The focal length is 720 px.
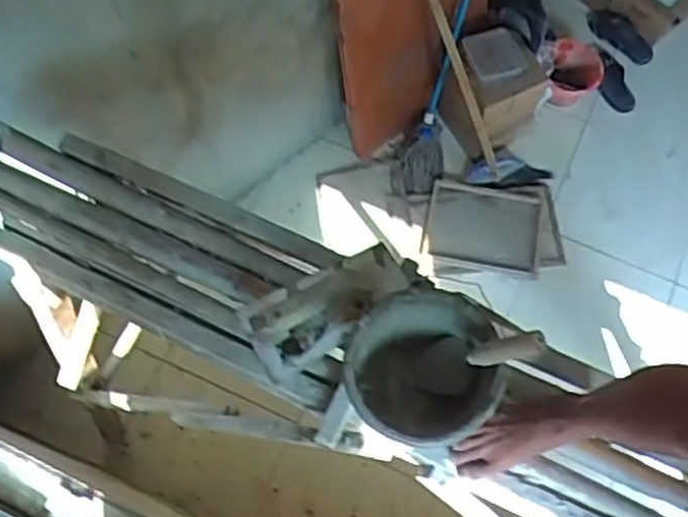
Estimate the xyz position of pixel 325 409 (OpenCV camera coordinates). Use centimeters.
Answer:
(-3.0, 24.3, 115.6)

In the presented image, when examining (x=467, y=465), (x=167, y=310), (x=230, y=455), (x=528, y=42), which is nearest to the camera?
(x=467, y=465)

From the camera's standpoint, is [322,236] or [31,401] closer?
[31,401]

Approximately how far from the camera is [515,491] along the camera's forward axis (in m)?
1.114

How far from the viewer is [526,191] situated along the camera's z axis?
240.6 cm

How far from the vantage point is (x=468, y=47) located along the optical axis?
2123 millimetres

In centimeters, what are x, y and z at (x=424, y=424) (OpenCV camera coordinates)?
(12.0, 24.6, 105.3)

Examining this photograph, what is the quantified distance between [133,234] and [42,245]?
14.7 cm

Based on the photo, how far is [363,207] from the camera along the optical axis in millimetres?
2366

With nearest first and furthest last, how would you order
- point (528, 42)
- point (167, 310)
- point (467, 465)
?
point (467, 465) → point (167, 310) → point (528, 42)

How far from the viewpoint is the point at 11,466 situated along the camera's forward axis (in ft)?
4.670

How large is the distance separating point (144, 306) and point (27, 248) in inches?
8.64

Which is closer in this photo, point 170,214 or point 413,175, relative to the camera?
point 170,214

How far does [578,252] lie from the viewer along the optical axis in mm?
2406

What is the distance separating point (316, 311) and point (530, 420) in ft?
1.244

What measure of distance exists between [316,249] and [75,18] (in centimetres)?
70.9

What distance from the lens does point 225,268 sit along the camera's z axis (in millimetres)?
1236

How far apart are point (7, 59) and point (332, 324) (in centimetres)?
83.0

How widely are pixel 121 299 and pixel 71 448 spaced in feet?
3.776

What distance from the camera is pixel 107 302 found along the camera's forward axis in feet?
4.103

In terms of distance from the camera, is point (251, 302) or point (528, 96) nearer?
point (251, 302)

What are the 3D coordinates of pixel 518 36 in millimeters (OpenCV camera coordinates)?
(554, -706, 2249)

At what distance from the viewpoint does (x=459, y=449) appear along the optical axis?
111.3cm
